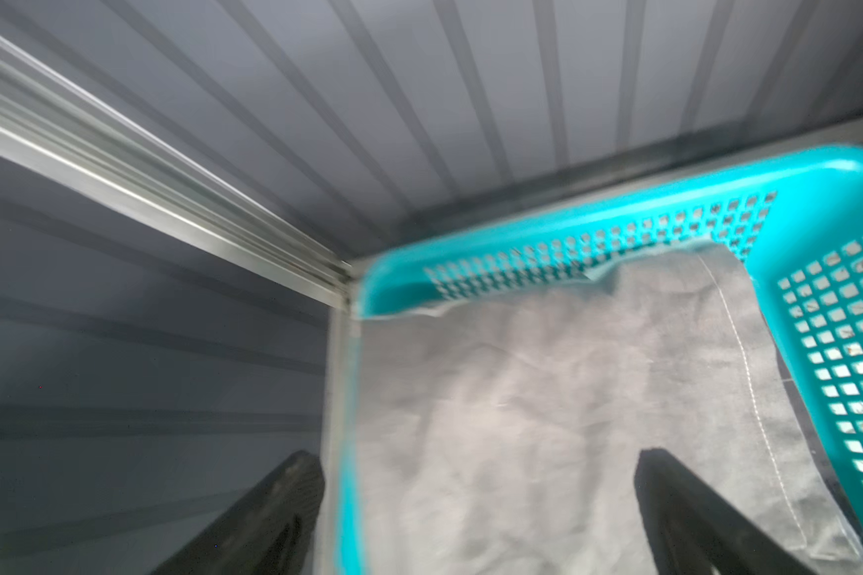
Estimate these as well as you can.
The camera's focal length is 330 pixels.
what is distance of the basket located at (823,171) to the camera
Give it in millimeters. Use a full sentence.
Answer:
The distance between the lens and the basket located at (823,171) is 194 millimetres.
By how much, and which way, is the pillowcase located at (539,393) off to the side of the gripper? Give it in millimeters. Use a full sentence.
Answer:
The left/right gap between the gripper fingers and the pillowcase located at (539,393) measures 44 millimetres right.
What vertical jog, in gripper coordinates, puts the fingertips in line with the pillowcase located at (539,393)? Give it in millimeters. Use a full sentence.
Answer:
The up/down offset of the pillowcase located at (539,393) from the tool axis, in gripper coordinates, is 76 millimetres down.
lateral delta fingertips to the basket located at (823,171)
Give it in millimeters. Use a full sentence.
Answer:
The arm's lateral step to align the jaws with the basket located at (823,171) is 204 millimetres right.
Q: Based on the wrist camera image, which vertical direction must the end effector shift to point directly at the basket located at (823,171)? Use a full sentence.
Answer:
In this camera frame, the fingers aim at the basket located at (823,171) once they move up.
